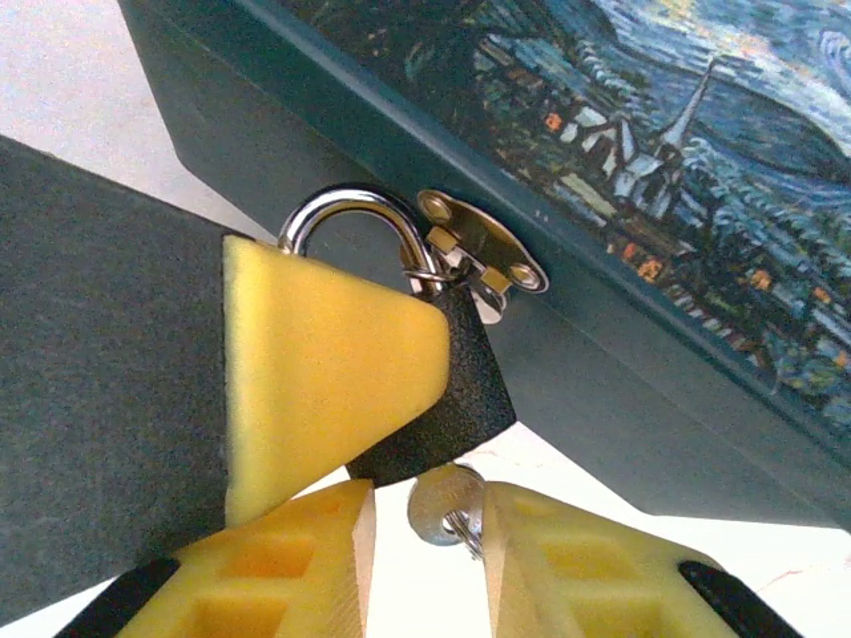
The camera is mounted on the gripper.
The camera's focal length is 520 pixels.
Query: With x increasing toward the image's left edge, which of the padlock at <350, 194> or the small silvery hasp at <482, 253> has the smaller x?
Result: The small silvery hasp.
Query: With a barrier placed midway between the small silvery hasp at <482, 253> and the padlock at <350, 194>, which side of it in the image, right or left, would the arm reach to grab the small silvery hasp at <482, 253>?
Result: Right.
